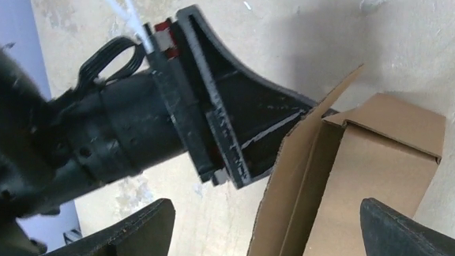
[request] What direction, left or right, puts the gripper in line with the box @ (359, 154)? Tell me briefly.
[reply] Confirmed: right.
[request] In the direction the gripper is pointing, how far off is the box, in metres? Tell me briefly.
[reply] 0.04 metres ahead.
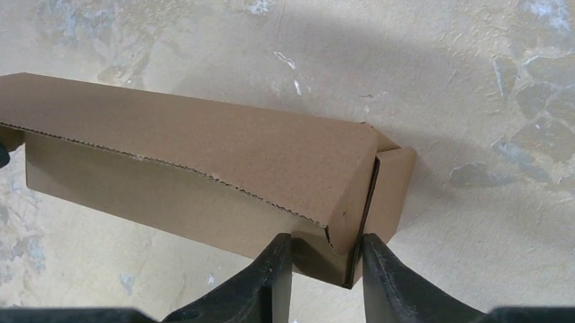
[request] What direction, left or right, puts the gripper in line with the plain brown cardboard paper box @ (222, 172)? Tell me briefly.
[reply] Confirmed: left.
